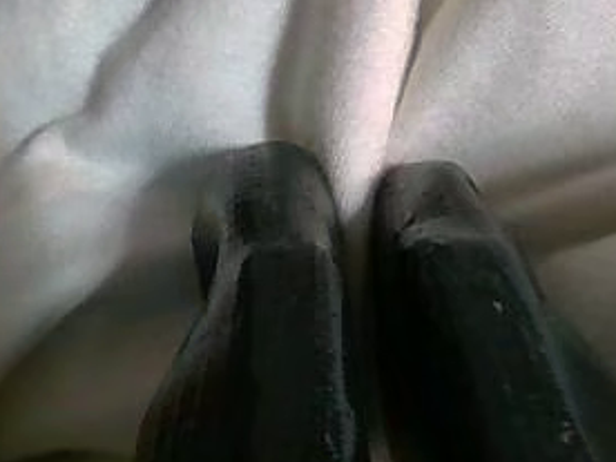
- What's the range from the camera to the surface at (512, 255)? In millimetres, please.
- 75 mm
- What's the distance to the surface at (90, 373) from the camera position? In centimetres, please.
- 10.2 cm
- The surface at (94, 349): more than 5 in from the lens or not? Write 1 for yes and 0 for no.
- 0
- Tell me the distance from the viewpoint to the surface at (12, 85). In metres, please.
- 0.113 m
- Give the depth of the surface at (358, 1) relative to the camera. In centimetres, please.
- 10.2 cm
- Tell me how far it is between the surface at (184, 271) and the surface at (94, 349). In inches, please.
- 0.5 in
